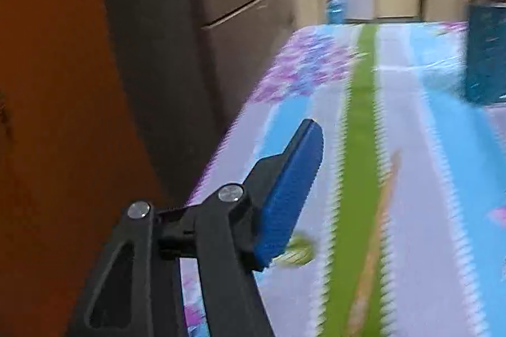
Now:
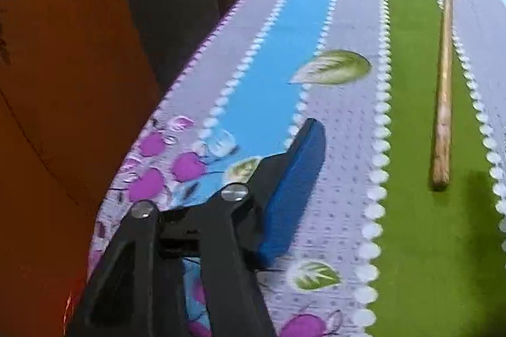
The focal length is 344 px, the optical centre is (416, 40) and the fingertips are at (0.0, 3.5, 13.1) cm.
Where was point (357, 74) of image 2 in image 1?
[304, 260]
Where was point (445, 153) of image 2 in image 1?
out of view
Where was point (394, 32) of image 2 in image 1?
[343, 211]
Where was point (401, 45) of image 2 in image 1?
[345, 228]
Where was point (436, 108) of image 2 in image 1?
[352, 301]
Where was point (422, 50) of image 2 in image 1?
[360, 234]
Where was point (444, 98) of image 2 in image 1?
[360, 293]
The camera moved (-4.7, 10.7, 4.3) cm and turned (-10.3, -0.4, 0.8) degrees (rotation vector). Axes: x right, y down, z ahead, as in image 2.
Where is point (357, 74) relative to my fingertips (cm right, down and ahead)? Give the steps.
Same point in image 1: (304, 260)
Lens distortion: too large to triangulate
Depth ~ 19.8 cm
Right of the camera = (x - centre x) * depth / focal length = (357 - 416) * 19.8 / 344 = -3.4 cm
Down from the camera = (y - centre y) * depth / focal length = (74 - 40) * 19.8 / 344 = 2.0 cm
From the fingertips = (right, down, depth) - fingertips = (-3.4, 2.0, 19.8) - (0.0, 3.5, 13.1) = (-3.4, -1.5, 6.7) cm
Would closing now pinch that exact spot? no
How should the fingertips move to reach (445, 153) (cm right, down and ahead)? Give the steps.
Same point in image 1: out of view, so can't triangulate
Depth ~ 13.9 cm
Right of the camera ~ 1.2 cm
Down from the camera ~ 4.8 cm
From the fingertips = (right, down, depth) - fingertips = (1.2, 4.8, 13.9) - (0.0, 3.5, 13.1) = (1.2, 1.3, 0.8) cm
Would closing now pinch that exact spot? maybe
